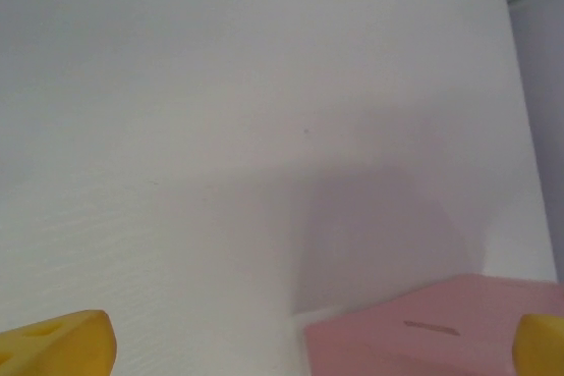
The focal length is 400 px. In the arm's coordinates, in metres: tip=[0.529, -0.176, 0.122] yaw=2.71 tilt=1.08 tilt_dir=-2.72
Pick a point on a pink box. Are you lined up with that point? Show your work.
Pink box: at (421, 359)
Going straight down, the gripper lands at: (119, 315)
Error right in the image ~ 0.085 m
Error up in the image ~ -0.017 m
Image right, in the arm's axes = (cos(yaw), sin(yaw)) = (cos(2.71), sin(2.71)) = (-0.908, 0.418)
Image up, in the arm's axes = (-sin(yaw), cos(yaw)) = (-0.418, -0.908)
Move = error right * image right + error up * image up = 0.085 * (-0.908, 0.418) + (-0.017) * (-0.418, -0.908) = (-0.070, 0.051) m
New position = tip + move = (0.529, -0.176) + (-0.070, 0.051) = (0.459, -0.125) m
Distance to move = sqrt((-0.070)**2 + 0.051**2) = 0.087 m
Lined up (within 0.02 m)? 0.087 >= 0.02, so no
